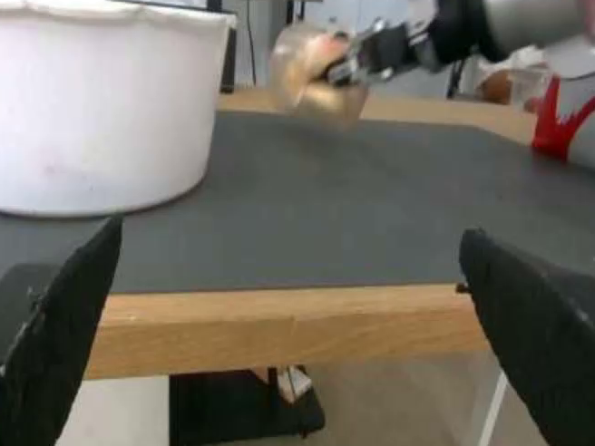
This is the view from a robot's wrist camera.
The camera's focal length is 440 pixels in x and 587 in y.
how much farther is the white bowl at pixel (52, 95) compared to the spot at pixel (557, 317)
(A) 5.4 inches
(B) 7.7 inches

(A)

Determine the distance from the white bowl at pixel (52, 95) to the spot at pixel (391, 250).
(A) 8.6 inches
(B) 26.0 inches
(C) 15.0 inches
(D) 5.0 inches

(A)

From the camera, how far is the spot at pixel (205, 333)?
(A) 8.5 inches
(B) 16.3 inches

(A)

